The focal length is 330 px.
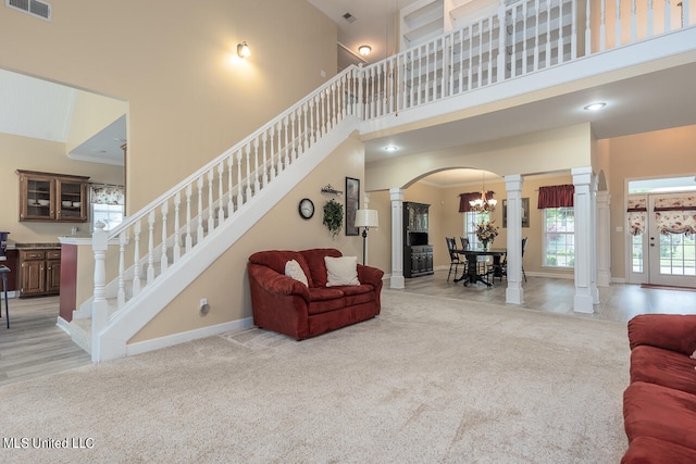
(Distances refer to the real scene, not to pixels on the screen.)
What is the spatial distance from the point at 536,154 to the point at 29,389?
6128 millimetres

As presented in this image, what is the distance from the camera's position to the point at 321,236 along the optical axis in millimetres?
4855

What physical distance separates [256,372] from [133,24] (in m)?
4.06

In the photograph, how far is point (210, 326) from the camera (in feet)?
11.5

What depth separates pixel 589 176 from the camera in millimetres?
4547

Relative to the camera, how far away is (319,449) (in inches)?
66.1

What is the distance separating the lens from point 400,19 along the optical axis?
639 cm

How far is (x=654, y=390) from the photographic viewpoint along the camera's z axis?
1.42 metres

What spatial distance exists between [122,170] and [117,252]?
13.0ft

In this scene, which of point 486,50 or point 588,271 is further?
point 486,50

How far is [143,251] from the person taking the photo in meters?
3.91

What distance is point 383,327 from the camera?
3854mm

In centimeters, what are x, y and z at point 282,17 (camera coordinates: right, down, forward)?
(-109, -355, 553)

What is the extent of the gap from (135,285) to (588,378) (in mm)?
3768

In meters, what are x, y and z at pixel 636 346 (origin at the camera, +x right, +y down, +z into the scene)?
(1.74, 0.69, 2.01)

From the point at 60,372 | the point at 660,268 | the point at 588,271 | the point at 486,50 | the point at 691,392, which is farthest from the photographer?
the point at 660,268

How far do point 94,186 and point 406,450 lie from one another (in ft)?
24.3

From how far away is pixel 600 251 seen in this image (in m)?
7.45

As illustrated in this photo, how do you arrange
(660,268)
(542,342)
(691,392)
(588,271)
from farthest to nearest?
(660,268) → (588,271) → (542,342) → (691,392)

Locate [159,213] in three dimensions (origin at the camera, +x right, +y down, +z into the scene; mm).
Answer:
(-2202, -216, 3895)

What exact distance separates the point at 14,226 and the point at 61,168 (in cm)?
126

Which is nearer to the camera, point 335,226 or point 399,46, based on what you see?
point 335,226

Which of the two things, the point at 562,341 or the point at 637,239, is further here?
the point at 637,239
